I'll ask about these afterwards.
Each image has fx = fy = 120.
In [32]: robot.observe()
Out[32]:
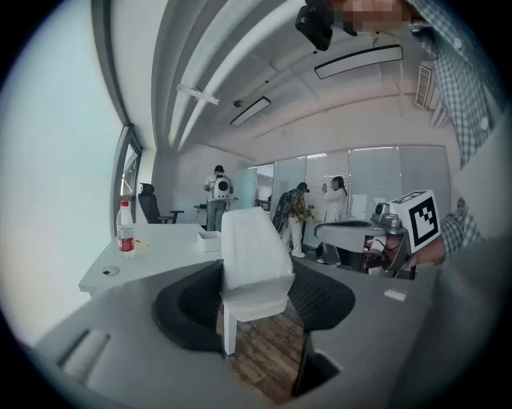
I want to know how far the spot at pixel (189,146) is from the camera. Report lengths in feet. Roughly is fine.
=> 10
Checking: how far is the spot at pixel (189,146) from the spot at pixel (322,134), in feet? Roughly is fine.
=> 11
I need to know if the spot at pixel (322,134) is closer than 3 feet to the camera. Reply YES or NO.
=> NO
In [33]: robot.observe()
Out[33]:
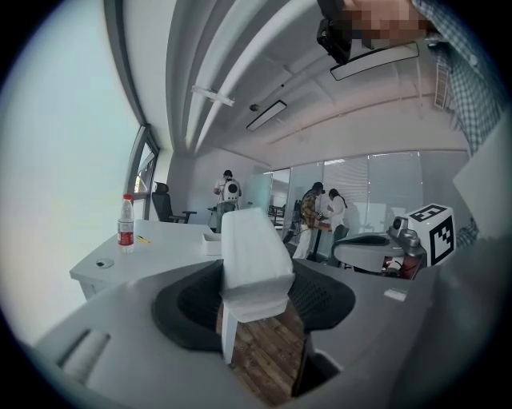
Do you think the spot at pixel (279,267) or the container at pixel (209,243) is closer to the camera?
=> spot at pixel (279,267)
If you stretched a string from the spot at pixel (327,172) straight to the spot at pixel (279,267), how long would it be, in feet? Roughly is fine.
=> 11
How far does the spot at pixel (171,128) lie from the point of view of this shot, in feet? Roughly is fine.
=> 4
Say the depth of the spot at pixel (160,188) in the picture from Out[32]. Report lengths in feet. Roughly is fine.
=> 9
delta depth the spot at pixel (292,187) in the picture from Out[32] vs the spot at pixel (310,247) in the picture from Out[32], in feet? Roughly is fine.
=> 2
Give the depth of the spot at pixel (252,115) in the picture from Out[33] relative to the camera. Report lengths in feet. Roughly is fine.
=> 8
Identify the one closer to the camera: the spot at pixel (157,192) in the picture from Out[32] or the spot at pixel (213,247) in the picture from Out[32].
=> spot at pixel (213,247) in the picture from Out[32]
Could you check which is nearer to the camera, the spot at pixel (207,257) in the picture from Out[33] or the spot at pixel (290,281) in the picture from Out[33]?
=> spot at pixel (290,281) in the picture from Out[33]
